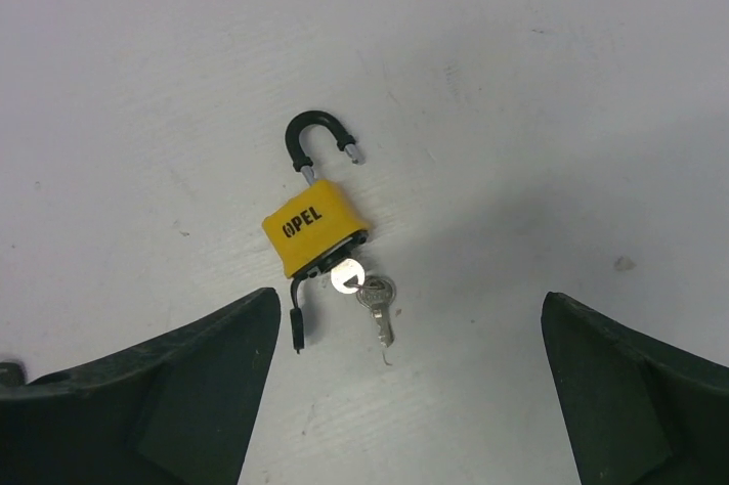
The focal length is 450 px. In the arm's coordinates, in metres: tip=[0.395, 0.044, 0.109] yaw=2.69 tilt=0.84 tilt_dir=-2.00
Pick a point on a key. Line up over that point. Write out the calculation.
Key: pixel (375, 296)
Going straight down, the gripper lands at: (417, 271)
Gap right in the image ≈ -0.024 m
Gap up in the image ≈ -0.014 m
Image right, in the arm's axes = (cos(yaw), sin(yaw)) = (cos(2.69), sin(2.69)) = (-0.900, 0.436)
Image up, in the arm's axes = (-sin(yaw), cos(yaw)) = (-0.436, -0.900)
Move = gap right × image right + gap up × image up = -0.024 × (-0.900, 0.436) + (-0.014) × (-0.436, -0.900) = (0.028, 0.002) m
Target = tip + move = (0.395, 0.044) + (0.028, 0.002) = (0.423, 0.046) m
Distance to move = √(0.028² + 0.002²) = 0.028 m
Already lined up (within 0.02 m)? 0.028 ≥ 0.02, so no
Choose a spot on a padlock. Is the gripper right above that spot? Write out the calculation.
Padlock: pixel (314, 229)
Going straight down, the gripper lands at: (417, 271)
Gap right in the image ≈ -0.052 m
Gap up in the image ≈ 0.024 m
Image right, in the arm's axes = (cos(yaw), sin(yaw)) = (cos(2.69), sin(2.69)) = (-0.900, 0.436)
Image up, in the arm's axes = (-sin(yaw), cos(yaw)) = (-0.436, -0.900)
Move = gap right × image right + gap up × image up = -0.052 × (-0.900, 0.436) + 0.024 × (-0.436, -0.900) = (0.036, -0.044) m
Target = tip + move = (0.395, 0.044) + (0.036, -0.044) = (0.431, 0.000) m
Distance to move = √(0.036² + (-0.044)²) = 0.057 m
Lined up (within 0.02 m)? 0.057 ≥ 0.02, so no
